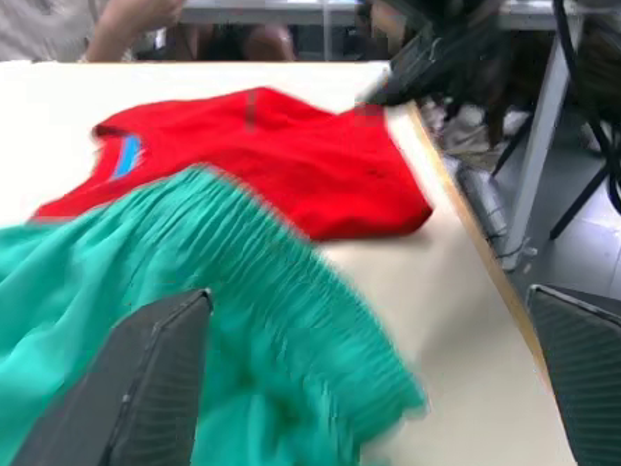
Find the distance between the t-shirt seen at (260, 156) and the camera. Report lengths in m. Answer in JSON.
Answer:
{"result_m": 0.392}
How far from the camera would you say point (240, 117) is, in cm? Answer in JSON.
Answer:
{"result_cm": 48.3}
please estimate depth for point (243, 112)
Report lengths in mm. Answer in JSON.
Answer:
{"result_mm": 489}
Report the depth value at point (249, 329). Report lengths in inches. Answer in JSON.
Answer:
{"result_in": 7.6}
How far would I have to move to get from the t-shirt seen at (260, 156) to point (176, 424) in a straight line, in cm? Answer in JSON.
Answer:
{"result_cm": 32.5}
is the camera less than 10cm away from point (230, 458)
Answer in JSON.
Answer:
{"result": false}
